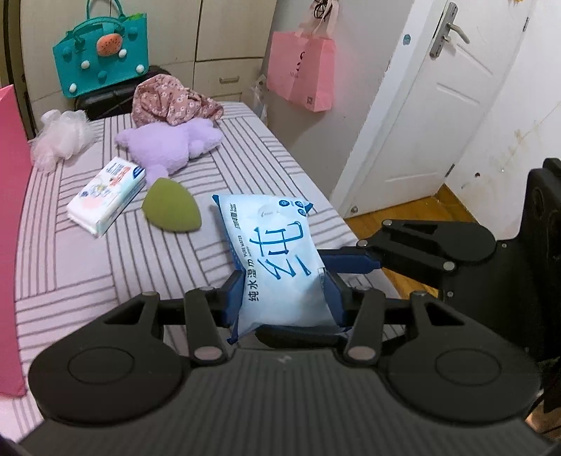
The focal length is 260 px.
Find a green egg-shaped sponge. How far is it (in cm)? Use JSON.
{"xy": [172, 210], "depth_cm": 18.7}
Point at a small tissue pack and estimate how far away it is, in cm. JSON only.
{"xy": [107, 195], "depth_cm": 18.7}
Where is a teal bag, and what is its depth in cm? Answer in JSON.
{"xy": [102, 60], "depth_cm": 51.4}
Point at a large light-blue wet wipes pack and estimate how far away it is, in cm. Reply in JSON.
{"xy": [277, 260], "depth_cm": 16.5}
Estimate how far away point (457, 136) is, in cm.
106.6
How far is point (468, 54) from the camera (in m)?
0.66
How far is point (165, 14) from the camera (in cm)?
65.1
